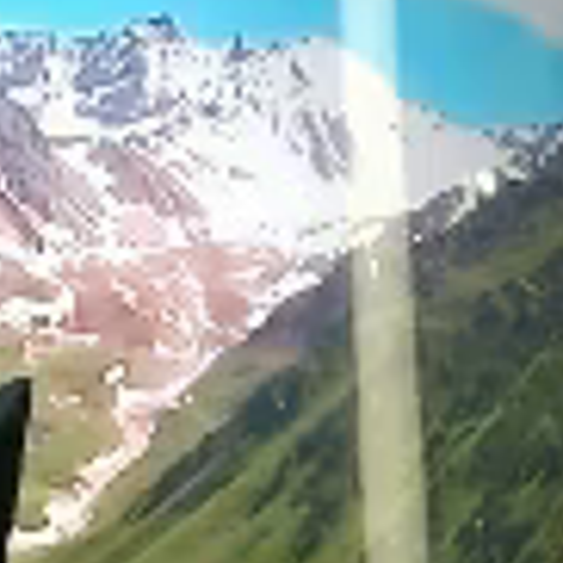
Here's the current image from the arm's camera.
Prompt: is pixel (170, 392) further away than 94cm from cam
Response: no

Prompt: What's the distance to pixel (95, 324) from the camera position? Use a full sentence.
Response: The estimated depth of pixel (95, 324) from the camera is 49.2cm.

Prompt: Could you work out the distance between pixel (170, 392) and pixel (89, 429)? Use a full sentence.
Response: Measured in 3D, the distance from pixel (170, 392) to pixel (89, 429) is 3.4cm.

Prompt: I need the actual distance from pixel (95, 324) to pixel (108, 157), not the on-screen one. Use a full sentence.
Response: The segment joining pixel (95, 324) and pixel (108, 157) has a length of 5.9cm.

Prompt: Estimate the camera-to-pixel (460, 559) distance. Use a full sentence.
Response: Pixel (460, 559) is at a depth of 55.8cm.

